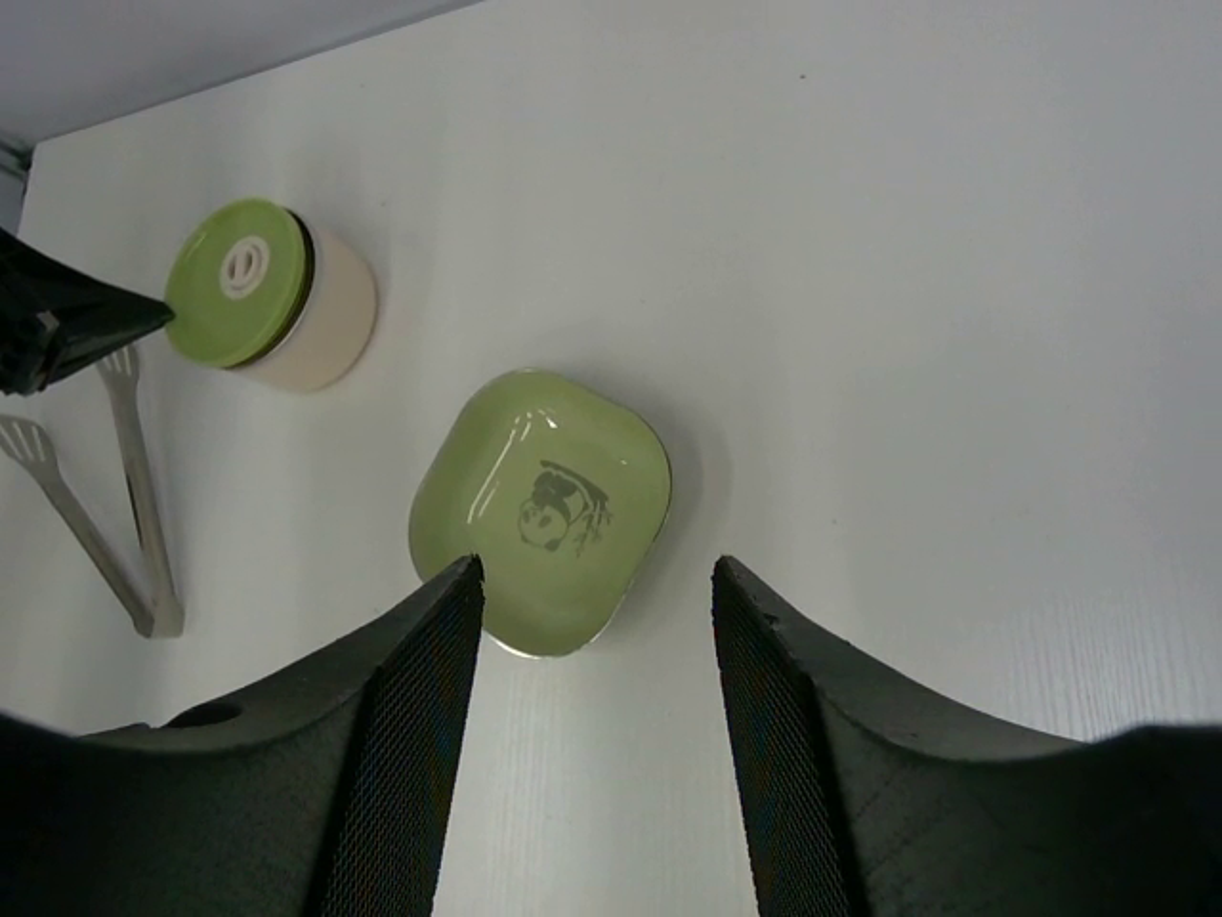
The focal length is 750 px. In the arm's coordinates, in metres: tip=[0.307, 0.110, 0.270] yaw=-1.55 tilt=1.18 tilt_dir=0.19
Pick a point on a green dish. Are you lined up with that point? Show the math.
Green dish: at (545, 482)
Spot straight below the gripper: (790, 631)
Error right in the picture: about -0.138 m
Error up in the picture: about 0.090 m
Picture right, in the arm's axes = (cos(yaw), sin(yaw)) = (cos(-1.55), sin(-1.55)) = (0.021, -1.000)
Picture up, in the arm's axes = (-sin(yaw), cos(yaw)) = (1.000, 0.021)
Move = error right * picture right + error up * picture up = -0.138 * (0.021, -1.000) + 0.090 * (1.000, 0.021) = (0.087, 0.140) m
Target = tip + move = (0.307, 0.110) + (0.087, 0.140) = (0.394, 0.250) m
Distance to move = sqrt(0.087^2 + 0.140^2) = 0.165 m
Lined up (within 0.02 m)? 0.165 >= 0.02, so no
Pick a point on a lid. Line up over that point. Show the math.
Lid: at (239, 268)
Spot straight below the gripper: (790, 631)
Error right in the picture: about -0.320 m
Error up in the picture: about 0.230 m
Picture right, in the arm's axes = (cos(yaw), sin(yaw)) = (cos(-1.55), sin(-1.55)) = (0.021, -1.000)
Picture up, in the arm's axes = (-sin(yaw), cos(yaw)) = (1.000, 0.021)
Move = error right * picture right + error up * picture up = -0.320 * (0.021, -1.000) + 0.230 * (1.000, 0.021) = (0.223, 0.325) m
Target = tip + move = (0.307, 0.110) + (0.223, 0.325) = (0.530, 0.435) m
Distance to move = sqrt(0.223^2 + 0.325^2) = 0.394 m
Already lined up (within 0.02 m)? 0.394 >= 0.02, so no
